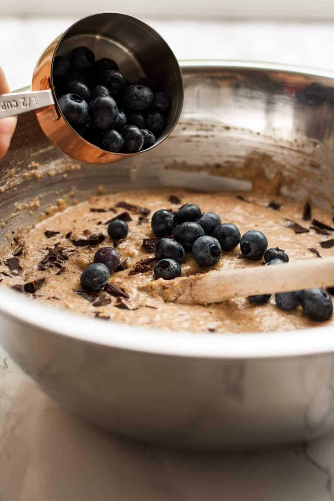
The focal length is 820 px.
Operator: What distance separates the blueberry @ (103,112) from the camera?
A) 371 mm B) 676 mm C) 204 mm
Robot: A)
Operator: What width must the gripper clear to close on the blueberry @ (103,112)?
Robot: 15 mm
